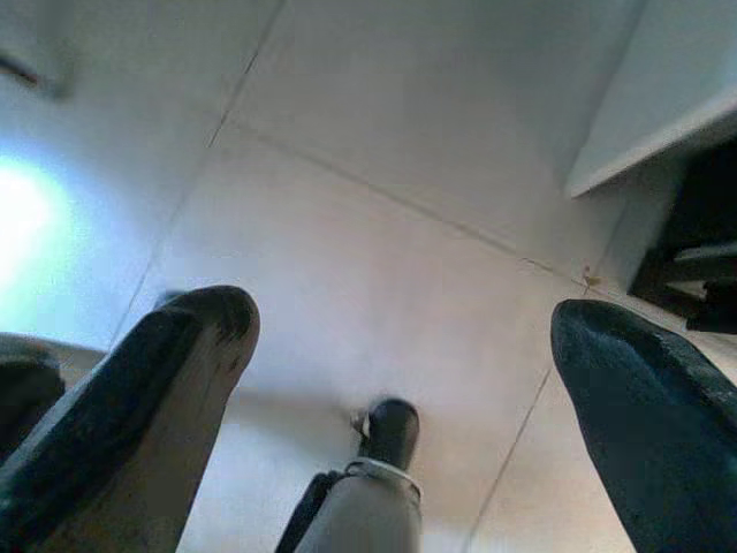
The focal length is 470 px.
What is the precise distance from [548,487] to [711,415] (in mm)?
650

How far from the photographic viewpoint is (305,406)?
0.64 meters

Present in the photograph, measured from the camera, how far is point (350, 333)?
2.106ft

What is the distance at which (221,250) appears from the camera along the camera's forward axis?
663 mm

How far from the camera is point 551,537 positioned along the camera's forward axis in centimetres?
61.6

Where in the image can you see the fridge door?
[669, 115]

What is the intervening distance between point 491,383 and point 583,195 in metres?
0.28

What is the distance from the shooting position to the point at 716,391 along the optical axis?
0.06 metres

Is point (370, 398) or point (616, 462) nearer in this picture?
point (616, 462)

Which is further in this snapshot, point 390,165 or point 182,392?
point 390,165

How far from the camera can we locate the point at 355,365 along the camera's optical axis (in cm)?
64.0

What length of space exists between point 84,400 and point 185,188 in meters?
0.67

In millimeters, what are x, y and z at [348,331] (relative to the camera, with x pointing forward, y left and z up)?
(642, 28, -82)

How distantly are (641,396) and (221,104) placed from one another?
0.70m

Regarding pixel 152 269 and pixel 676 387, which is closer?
pixel 676 387

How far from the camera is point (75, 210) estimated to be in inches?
27.03

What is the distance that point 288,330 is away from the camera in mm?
648

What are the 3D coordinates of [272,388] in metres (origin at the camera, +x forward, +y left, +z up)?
(0.645, 0.133, -0.163)
